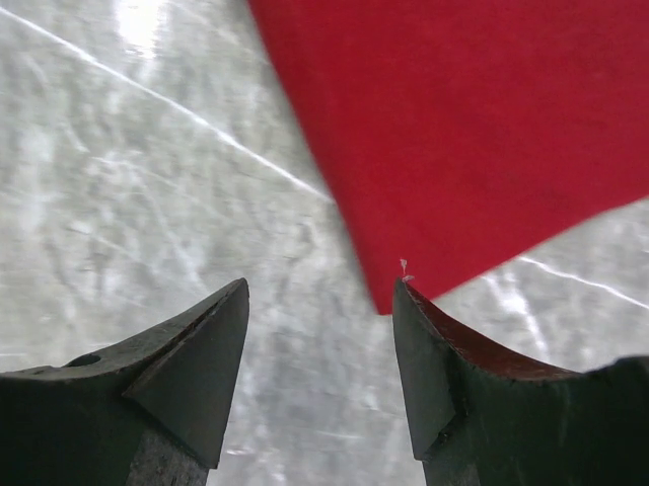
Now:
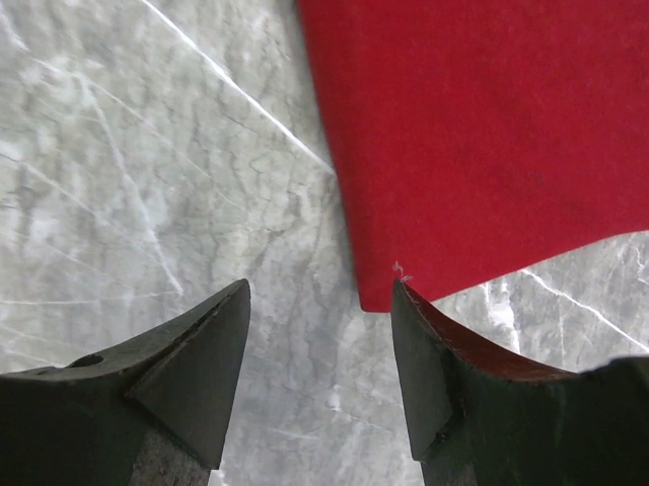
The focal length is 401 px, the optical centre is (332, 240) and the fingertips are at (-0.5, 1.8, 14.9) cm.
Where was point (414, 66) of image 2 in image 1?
[381, 105]
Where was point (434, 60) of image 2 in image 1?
[397, 97]
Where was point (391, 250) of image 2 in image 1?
[388, 258]
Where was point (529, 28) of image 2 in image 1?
[475, 54]
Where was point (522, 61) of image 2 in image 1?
[474, 81]
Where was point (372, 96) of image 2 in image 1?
[350, 135]
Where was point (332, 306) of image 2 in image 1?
[353, 315]
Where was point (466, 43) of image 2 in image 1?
[422, 78]
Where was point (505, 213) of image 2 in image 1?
[488, 211]
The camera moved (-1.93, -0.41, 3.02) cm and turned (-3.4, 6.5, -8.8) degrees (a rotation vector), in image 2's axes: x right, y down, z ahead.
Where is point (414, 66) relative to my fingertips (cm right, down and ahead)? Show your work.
Match in image 1: (381, 105)
Lens distortion: small
Without the rotation = (381, 105) rotated by (3.4, -6.5, 8.8) degrees = (358, 85)
Shift in x = 358 - 414 = -56 px
Pixels from centre = 358 - 332 = 26 px
Depth = (focal length * move right - pixels from centre * move ahead) / shift = (401 * (-1.93) - 26 * 3.02) / (-56) = (-773.93 - 78.52) / (-56) = -852.45 / (-56) = 15.2 cm
Right of the camera = (x - centre x) * depth / focal length = (414 - 332) * 15.2 / 401 = 3.1 cm
Down from the camera = (y - centre y) * depth / focal length = (66 - 240) * 15.2 / 401 = -6.6 cm
From the fingertips = (right, down, depth) - fingertips = (3.1, -6.6, 15.2) - (-0.5, 1.8, 14.9) = (3.6, -8.4, 0.3) cm
Would the fingertips close on that exact spot? no
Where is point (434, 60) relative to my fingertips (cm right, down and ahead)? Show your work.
Match in image 1: (397, 97)
Lens distortion: small
Without the rotation = (397, 97) rotated by (3.4, -6.5, 8.8) degrees = (375, 80)
Shift in x = 375 - 434 = -59 px
Pixels from centre = 375 - 332 = 43 px
Depth = (focal length * move right - pixels from centre * move ahead) / shift = (401 * (-1.93) - 43 * 3.02) / (-59) = (-773.93 - 129.86) / (-59) = -903.79 / (-59) = 15.3 cm
Right of the camera = (x - centre x) * depth / focal length = (434 - 332) * 15.3 / 401 = 3.9 cm
Down from the camera = (y - centre y) * depth / focal length = (60 - 240) * 15.3 / 401 = -6.9 cm
From the fingertips = (right, down, depth) - fingertips = (3.9, -6.9, 15.3) - (-0.5, 1.8, 14.9) = (4.4, -8.7, 0.4) cm
Would the fingertips close on that exact spot? no
